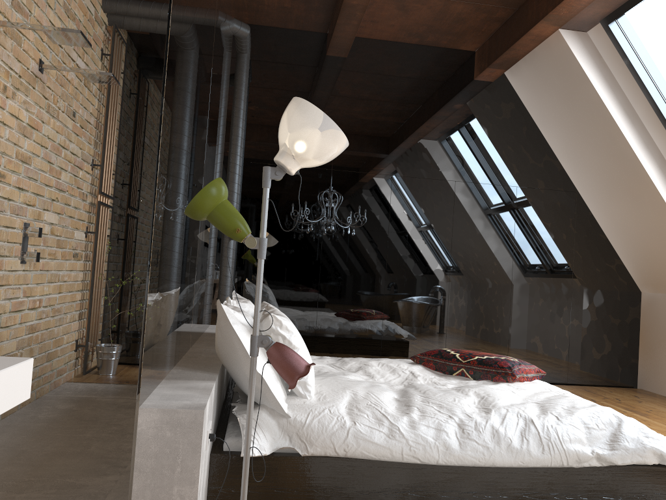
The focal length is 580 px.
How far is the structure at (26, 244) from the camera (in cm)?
346.9
